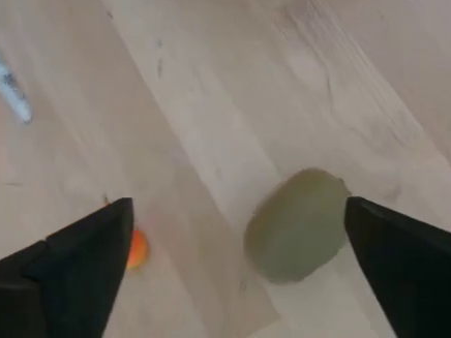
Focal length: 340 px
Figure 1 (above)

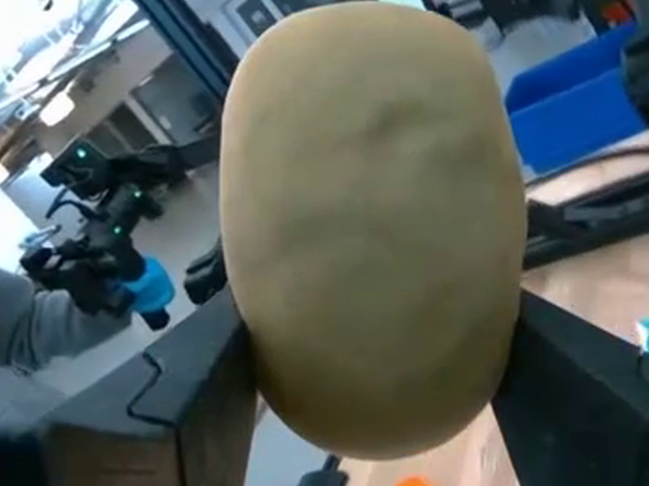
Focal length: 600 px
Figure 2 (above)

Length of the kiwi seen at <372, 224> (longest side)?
It comes to about 2.6 inches.
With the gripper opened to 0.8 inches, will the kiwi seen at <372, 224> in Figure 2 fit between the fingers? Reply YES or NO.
NO.
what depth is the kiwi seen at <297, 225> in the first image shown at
Looks like 6.9 inches.
